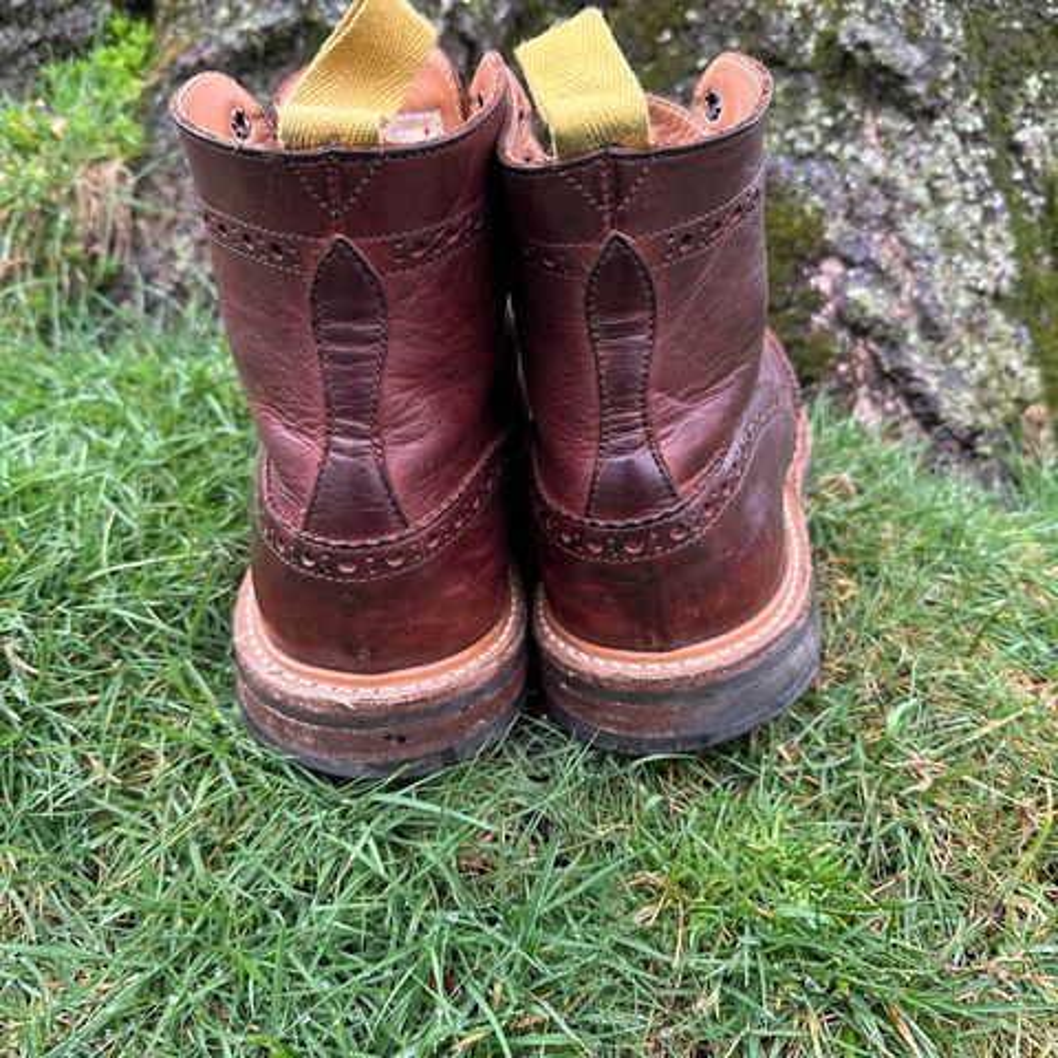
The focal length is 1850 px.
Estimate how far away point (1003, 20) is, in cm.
74.4
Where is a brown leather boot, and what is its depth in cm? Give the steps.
Location: (660, 404)
Edges: (594, 14), (686, 748)
Apparent size = sqrt((686 - 594)**2 + (748 - 14)**2) = 740 px
Real size ~ 21.5 cm
Distance from the camera = focal length * real size / apparent size = 1850 * 21.5 / 740 = 53.8 cm
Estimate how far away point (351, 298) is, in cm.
49.8
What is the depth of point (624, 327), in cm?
51.6
